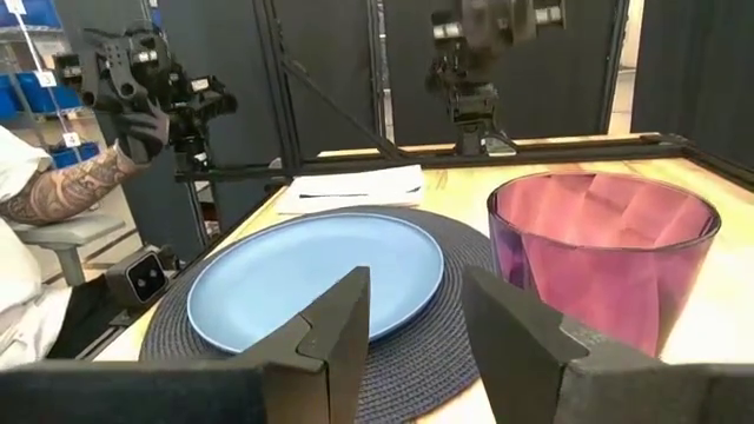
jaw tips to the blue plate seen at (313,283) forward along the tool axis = 26.2 cm.
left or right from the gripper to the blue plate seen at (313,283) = Left.
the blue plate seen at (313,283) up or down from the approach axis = Down.
